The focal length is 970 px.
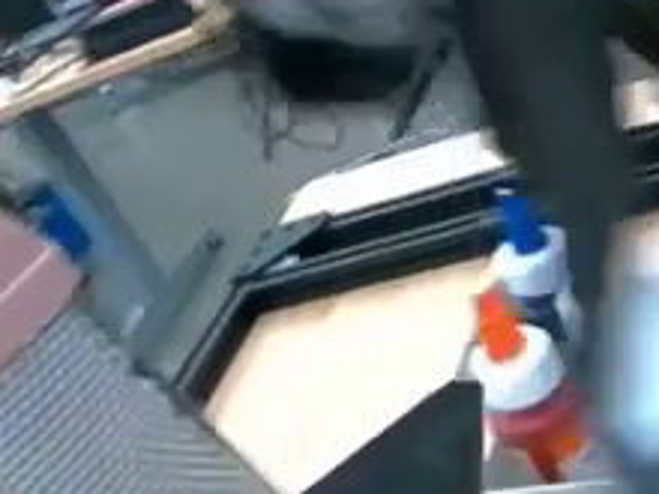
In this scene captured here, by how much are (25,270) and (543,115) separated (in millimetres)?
213

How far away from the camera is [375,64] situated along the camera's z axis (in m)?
0.19

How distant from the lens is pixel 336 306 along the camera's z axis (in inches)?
24.30

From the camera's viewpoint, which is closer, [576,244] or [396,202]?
[576,244]

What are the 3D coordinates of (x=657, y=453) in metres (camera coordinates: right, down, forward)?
(0.041, 0.026, 0.116)

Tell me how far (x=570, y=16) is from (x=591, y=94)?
13 millimetres

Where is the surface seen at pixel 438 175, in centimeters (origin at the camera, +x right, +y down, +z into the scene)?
(7.8, -5.0, 68.0)

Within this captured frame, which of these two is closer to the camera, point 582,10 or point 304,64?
point 582,10

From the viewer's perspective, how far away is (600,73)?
137mm

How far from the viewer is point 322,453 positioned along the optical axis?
1.629ft

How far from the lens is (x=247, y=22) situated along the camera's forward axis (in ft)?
0.62

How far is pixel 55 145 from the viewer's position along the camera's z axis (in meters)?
2.81

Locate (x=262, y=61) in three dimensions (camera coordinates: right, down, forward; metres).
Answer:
(-0.012, -0.036, 0.195)

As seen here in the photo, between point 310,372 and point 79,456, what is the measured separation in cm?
26.0

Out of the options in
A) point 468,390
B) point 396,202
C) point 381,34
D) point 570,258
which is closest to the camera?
point 468,390

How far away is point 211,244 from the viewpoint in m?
3.17

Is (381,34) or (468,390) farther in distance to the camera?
(381,34)

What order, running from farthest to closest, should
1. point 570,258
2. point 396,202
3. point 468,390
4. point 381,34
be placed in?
point 396,202 > point 381,34 > point 570,258 > point 468,390

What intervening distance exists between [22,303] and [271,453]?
0.23 meters

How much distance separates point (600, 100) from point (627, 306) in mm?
31

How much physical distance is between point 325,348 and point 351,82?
0.40 meters

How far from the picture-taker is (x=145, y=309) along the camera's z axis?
9.601ft

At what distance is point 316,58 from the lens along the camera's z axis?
19.3 cm
